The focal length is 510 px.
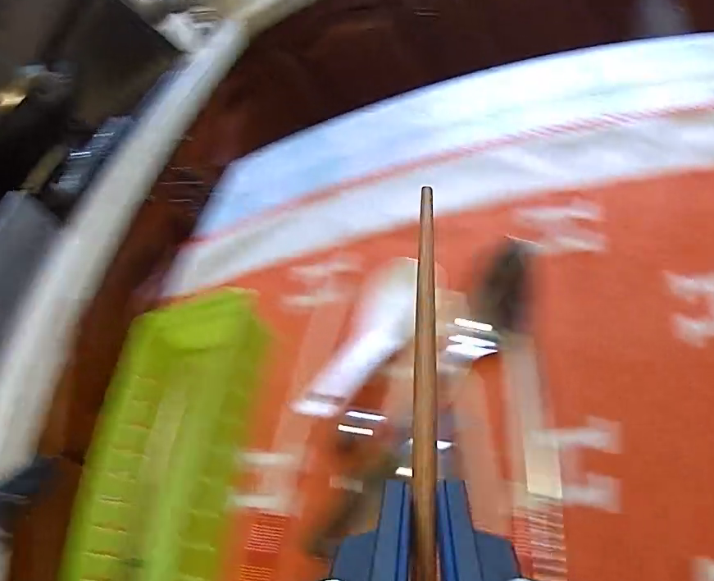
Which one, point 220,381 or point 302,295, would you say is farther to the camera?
point 302,295

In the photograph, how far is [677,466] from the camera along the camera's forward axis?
17.5 cm

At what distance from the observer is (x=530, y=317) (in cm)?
26.1

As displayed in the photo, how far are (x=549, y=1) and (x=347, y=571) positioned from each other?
95.1cm

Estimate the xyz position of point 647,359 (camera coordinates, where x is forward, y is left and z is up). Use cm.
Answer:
(21.2, -13.9, -3.0)

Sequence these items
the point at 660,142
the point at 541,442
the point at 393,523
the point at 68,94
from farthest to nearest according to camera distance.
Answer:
1. the point at 68,94
2. the point at 660,142
3. the point at 541,442
4. the point at 393,523

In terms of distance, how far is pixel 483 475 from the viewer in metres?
0.220

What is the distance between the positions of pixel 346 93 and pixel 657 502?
3.124 feet

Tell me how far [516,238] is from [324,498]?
19.3 cm

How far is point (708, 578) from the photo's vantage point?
139mm

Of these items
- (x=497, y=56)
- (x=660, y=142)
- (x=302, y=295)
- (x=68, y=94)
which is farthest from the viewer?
(x=497, y=56)

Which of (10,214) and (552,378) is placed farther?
(10,214)

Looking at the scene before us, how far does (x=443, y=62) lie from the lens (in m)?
0.888

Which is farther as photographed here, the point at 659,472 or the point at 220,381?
the point at 220,381

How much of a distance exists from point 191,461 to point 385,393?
119 mm

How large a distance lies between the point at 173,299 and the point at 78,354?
0.123 metres

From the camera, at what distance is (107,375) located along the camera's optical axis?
0.496m

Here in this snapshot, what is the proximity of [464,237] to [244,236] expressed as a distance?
0.233 meters

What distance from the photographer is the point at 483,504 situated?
0.212m

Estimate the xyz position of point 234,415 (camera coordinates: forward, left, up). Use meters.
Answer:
(0.309, 0.079, -0.078)

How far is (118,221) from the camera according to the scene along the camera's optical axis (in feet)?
1.759

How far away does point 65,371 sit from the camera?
17.61 inches

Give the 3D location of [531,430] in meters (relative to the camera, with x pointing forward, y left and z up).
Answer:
(0.222, -0.083, -0.066)
